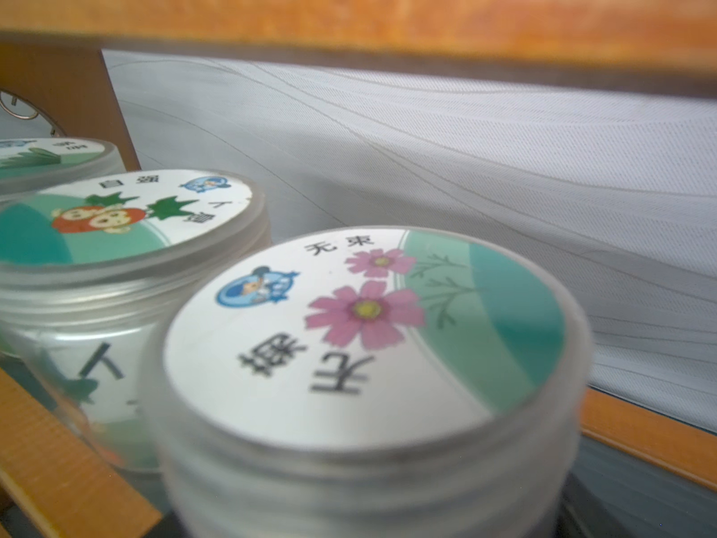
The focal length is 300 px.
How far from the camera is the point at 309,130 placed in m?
0.446

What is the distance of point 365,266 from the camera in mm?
88

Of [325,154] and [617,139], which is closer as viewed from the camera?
[617,139]

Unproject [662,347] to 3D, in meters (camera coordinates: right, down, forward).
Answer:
(0.330, 0.080, 0.303)

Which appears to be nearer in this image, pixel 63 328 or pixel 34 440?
pixel 63 328

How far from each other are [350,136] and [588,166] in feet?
0.926

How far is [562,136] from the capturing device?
0.916 ft

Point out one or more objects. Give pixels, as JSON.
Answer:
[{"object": "wooden shelf", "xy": [360, 18]}, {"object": "seed container", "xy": [360, 335]}]

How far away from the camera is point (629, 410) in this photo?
147mm

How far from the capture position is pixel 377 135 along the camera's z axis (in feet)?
1.272

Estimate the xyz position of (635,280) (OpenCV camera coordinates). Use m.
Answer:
(0.290, 0.012, 0.293)

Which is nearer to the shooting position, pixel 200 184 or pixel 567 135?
pixel 200 184

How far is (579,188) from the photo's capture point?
28.8 centimetres

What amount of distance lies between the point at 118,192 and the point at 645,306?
0.441 metres

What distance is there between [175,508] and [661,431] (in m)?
0.204

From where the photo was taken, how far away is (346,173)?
44.0 cm

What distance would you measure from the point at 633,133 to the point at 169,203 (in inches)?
14.01

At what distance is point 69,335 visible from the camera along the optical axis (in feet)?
0.314
